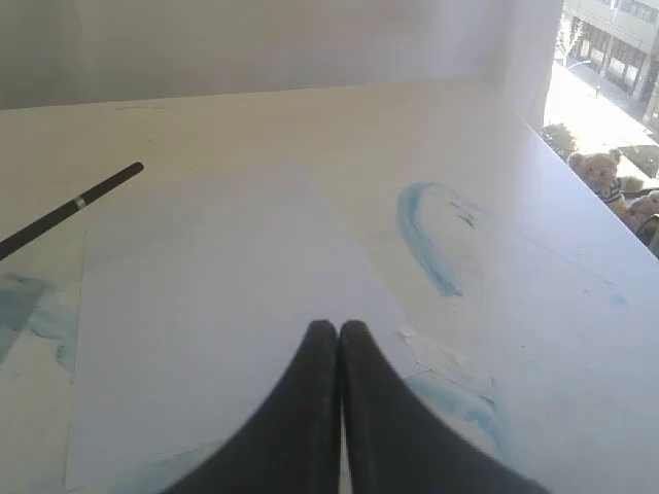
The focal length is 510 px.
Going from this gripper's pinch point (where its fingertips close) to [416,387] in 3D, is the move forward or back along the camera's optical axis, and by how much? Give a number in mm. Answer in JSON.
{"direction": "forward", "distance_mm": 174}

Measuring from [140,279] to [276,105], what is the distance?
1.100 ft

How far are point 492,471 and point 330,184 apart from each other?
0.43 m

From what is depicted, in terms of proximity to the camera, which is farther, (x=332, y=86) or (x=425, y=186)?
(x=332, y=86)

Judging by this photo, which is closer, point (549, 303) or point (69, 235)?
point (549, 303)

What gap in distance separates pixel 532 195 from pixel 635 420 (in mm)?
227

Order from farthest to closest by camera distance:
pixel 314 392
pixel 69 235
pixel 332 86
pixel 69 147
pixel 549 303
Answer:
pixel 332 86 → pixel 69 147 → pixel 69 235 → pixel 549 303 → pixel 314 392

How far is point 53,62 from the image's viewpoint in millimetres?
721

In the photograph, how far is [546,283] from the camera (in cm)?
36.4

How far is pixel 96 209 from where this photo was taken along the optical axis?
0.46 metres

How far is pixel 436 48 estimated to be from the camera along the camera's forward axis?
730mm

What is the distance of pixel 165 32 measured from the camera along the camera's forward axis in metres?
0.71

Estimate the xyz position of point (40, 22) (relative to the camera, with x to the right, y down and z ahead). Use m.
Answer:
(-0.388, -0.273, 0.690)

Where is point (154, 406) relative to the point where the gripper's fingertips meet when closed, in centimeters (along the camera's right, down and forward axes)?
(-9.9, 6.9, 16.8)

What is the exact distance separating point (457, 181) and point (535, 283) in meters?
0.14

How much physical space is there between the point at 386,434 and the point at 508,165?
470 mm

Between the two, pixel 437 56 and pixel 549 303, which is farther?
pixel 437 56

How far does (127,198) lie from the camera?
1.550ft

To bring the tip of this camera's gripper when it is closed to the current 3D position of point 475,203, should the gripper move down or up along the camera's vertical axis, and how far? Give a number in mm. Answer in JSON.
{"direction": "up", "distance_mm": 53}

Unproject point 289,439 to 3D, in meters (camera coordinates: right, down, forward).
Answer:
(-0.006, 0.031, 0.073)

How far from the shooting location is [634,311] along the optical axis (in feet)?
1.12

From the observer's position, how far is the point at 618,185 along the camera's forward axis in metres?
1.38

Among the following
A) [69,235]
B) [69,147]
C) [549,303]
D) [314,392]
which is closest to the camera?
[314,392]

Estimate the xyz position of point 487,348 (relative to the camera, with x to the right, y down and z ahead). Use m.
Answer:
(0.099, 0.077, 0.318)

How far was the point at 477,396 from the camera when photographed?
0.29 metres

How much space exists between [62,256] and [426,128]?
39.0 cm

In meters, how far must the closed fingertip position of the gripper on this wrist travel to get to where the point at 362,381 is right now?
0.03
